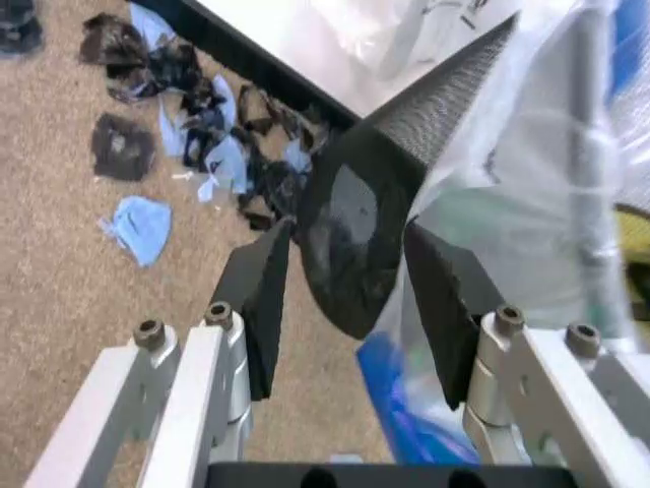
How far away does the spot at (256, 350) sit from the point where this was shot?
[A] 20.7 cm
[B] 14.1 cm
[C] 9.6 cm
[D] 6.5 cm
[C] 9.6 cm
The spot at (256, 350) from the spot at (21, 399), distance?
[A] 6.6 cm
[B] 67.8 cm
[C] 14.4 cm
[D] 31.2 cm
[D] 31.2 cm
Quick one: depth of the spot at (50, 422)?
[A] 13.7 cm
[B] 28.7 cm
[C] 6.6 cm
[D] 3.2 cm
[B] 28.7 cm
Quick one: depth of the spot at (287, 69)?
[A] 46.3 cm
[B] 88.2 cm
[A] 46.3 cm
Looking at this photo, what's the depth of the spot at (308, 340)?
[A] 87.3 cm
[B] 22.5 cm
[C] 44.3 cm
[C] 44.3 cm
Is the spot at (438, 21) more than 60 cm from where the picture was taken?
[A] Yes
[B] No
[B] No
